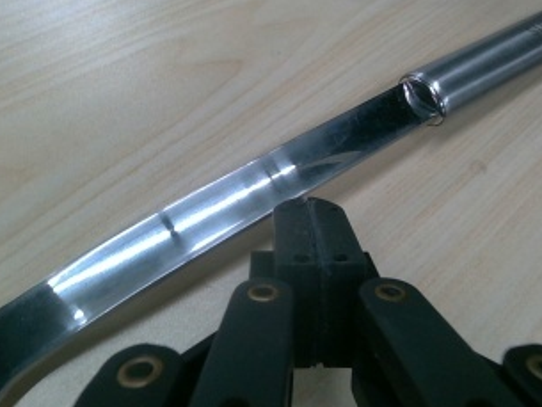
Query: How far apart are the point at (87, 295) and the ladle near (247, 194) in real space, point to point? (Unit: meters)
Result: approximately 0.05 m
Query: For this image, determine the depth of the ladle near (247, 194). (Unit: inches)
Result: approximately 4 in
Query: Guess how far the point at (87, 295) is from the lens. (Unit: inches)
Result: approximately 4 in
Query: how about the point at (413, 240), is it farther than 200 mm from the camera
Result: no
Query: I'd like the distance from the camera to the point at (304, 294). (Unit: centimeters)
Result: approximately 8 cm
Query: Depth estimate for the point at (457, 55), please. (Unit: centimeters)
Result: approximately 14 cm
